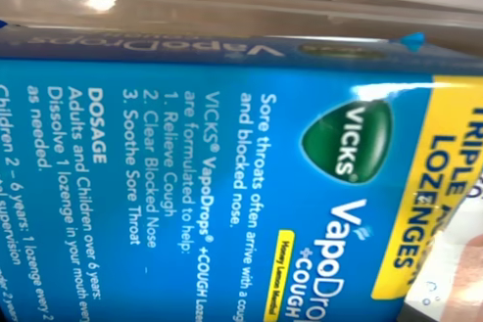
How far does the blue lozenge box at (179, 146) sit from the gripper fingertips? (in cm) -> About 6.2 cm.
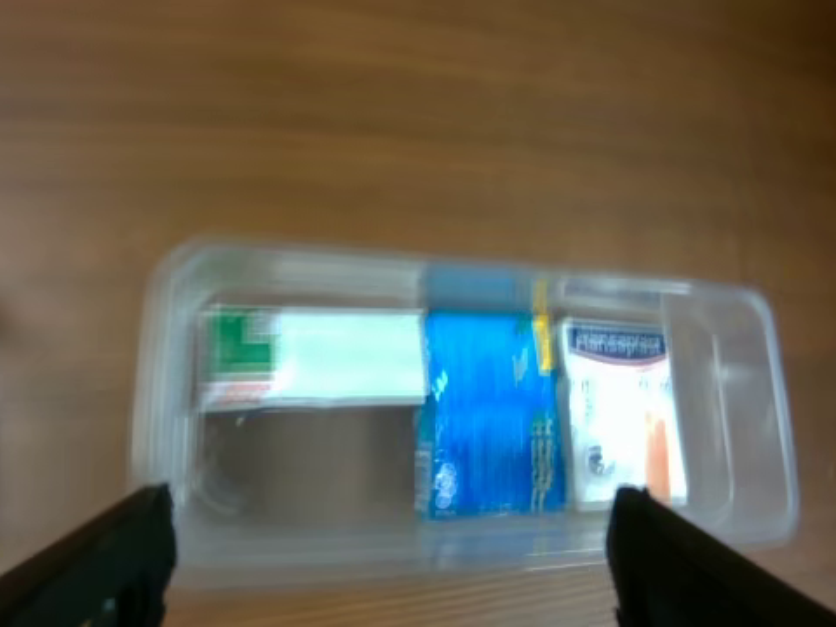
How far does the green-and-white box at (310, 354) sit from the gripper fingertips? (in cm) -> About 20.2 cm.
